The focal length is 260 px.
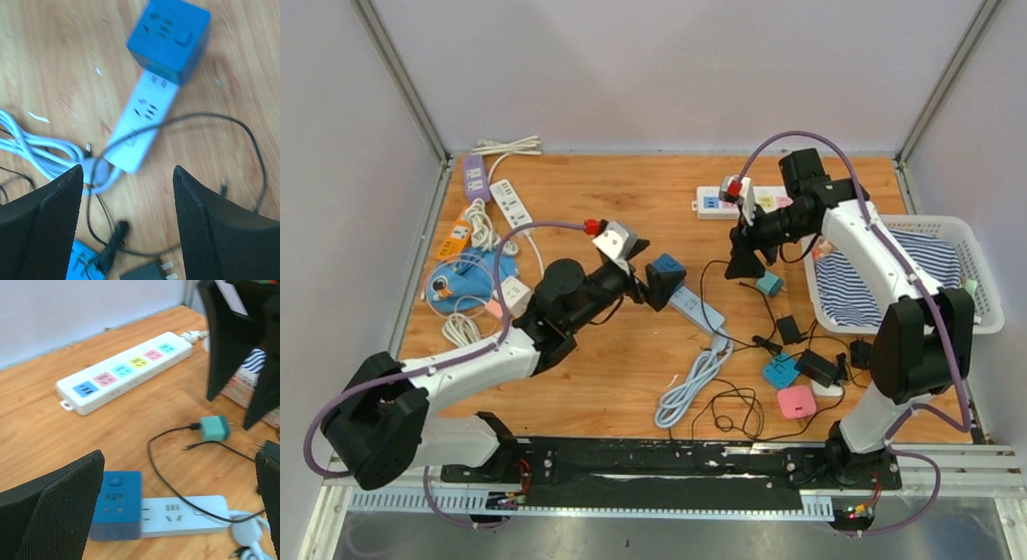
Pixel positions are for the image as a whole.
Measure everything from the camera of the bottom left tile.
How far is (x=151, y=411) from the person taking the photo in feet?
1.572

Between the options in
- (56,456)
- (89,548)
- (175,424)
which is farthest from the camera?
(175,424)

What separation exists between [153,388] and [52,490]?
17.30 inches

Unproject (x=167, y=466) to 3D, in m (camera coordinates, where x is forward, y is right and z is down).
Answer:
(0.398, 0.044, 0.074)

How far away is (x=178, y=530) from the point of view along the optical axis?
0.309 meters

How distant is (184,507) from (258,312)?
243 millimetres

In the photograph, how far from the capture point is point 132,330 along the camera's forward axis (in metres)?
0.669

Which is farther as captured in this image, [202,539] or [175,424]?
[175,424]

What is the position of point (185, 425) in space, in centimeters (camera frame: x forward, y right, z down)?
(45.7, 8.4, 1.0)

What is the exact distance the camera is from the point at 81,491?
0.395 ft

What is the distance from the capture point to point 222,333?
23.1 centimetres

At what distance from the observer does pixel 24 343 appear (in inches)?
22.79

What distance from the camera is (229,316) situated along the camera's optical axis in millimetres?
225

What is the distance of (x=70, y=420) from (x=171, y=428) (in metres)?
0.176

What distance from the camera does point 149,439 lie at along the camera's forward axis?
1.430 feet

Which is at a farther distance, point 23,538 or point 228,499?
point 228,499

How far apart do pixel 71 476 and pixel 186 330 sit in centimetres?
65.0
